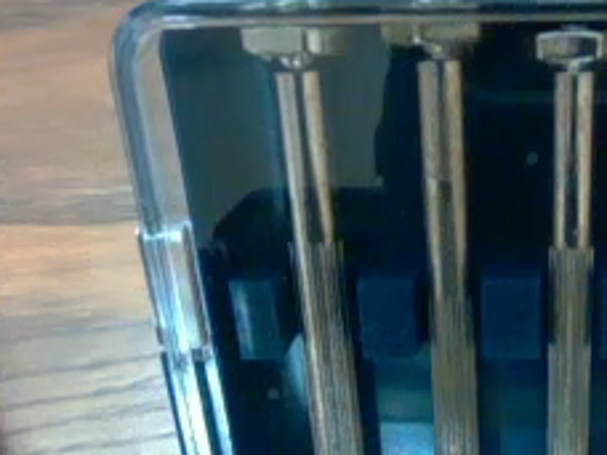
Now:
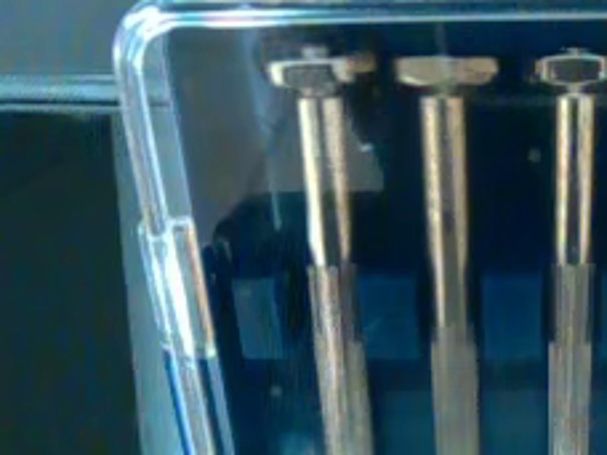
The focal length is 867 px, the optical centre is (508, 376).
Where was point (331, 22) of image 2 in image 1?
moved
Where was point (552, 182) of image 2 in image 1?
moved
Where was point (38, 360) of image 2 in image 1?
out of view
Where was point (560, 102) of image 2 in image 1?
moved
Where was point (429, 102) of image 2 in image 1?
moved
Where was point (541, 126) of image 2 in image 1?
moved
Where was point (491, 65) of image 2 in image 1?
moved
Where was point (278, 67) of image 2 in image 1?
moved
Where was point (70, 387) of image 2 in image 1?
out of view
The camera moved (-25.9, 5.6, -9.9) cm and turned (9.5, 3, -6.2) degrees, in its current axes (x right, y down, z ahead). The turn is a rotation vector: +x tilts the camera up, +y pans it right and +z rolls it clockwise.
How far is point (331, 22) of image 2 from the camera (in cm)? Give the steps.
Same point in image 1: it moved, so can't triangulate
Depth by eye ≈ 5.9 cm
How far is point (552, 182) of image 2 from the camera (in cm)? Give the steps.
Same point in image 1: it moved, so can't triangulate
Depth by eye ≈ 6.4 cm
